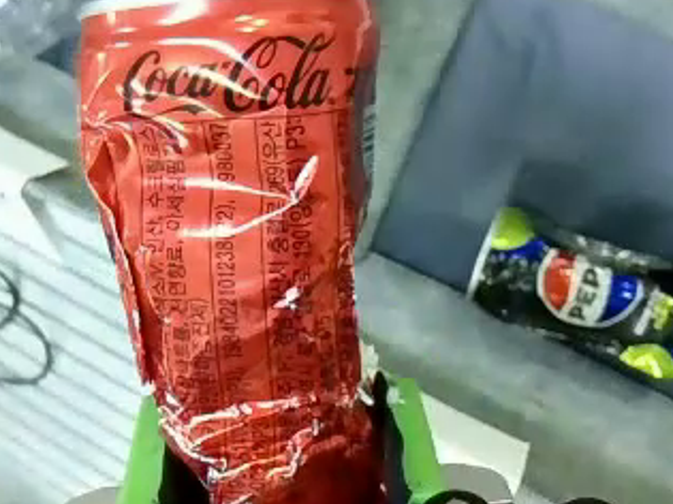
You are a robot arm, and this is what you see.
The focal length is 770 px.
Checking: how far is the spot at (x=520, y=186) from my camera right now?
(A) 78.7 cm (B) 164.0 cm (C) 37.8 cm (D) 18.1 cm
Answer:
(C)
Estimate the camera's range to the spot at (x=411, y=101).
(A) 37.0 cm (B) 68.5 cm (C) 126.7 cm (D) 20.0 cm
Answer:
(A)
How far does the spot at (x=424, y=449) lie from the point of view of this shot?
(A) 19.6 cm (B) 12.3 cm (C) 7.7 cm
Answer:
(B)
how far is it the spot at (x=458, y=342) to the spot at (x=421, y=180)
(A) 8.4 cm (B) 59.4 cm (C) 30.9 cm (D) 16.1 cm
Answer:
(A)
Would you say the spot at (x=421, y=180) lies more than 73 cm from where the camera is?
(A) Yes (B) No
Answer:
(B)
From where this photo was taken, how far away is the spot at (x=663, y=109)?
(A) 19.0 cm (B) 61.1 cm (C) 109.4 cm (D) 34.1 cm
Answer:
(D)
